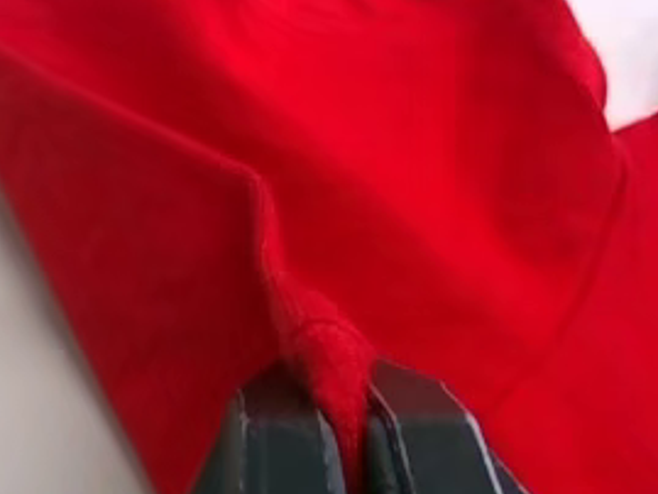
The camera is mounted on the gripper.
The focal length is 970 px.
Question: Is the point at (52,130) or the point at (373,487) the nearer one?
Answer: The point at (373,487).

Question: If I'm looking through this camera, how far away is the point at (541,235)?
Answer: 13.2 centimeters.

Question: Estimate depth: the point at (338,121).
Answer: 13.3 centimeters.

Question: closer one? the point at (507,59) / the point at (103,157)
Answer: The point at (103,157).

Question: Distance from the point at (338,121) to the point at (507,59)?
Answer: 3.3 centimeters.

Question: How far away does the point at (583,287) sit from the point where this was shot?
Answer: 12.8 centimeters.

